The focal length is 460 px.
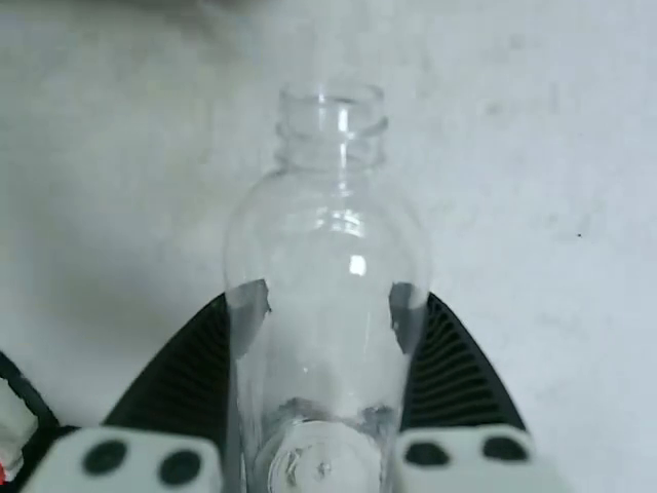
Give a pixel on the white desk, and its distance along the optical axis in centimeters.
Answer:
(534, 122), 19.5 centimeters

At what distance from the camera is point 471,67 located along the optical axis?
188mm

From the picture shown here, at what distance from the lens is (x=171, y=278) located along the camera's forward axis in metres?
0.232

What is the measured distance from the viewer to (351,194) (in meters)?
0.203

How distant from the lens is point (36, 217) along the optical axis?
0.715 feet

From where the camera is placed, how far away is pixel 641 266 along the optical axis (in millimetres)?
220

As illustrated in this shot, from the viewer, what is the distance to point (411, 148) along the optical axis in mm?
200

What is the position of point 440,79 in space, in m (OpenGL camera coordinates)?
(0.043, 0.068, -0.190)

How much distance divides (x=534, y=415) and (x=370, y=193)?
0.526 ft

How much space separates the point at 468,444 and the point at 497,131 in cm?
15.3

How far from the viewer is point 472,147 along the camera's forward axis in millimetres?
200

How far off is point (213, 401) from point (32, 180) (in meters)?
0.175

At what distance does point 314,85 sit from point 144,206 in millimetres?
97

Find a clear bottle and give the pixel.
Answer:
(329, 206)

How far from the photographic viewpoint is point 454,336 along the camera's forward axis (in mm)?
113

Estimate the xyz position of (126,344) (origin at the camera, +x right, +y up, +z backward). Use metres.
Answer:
(-0.113, -0.052, -0.249)

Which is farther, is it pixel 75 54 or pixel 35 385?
pixel 35 385
